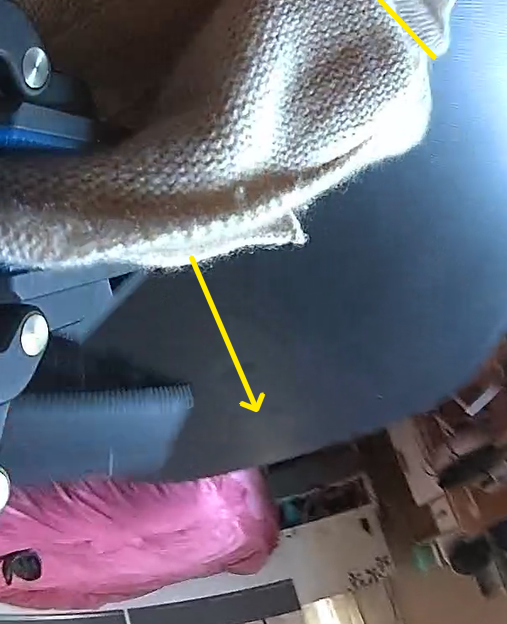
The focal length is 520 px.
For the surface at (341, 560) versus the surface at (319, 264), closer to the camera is the surface at (319, 264).
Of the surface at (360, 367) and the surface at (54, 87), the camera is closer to the surface at (54, 87).
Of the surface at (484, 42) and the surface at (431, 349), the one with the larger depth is the surface at (431, 349).
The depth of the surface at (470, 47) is 0.232 m.
